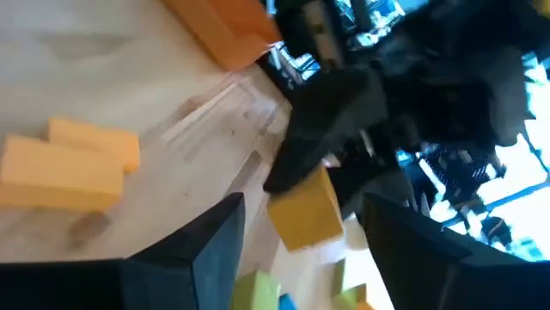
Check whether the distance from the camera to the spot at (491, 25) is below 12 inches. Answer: yes
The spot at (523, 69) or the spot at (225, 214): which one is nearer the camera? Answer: spot at (225, 214)
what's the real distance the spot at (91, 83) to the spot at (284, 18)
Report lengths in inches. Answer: 7.1
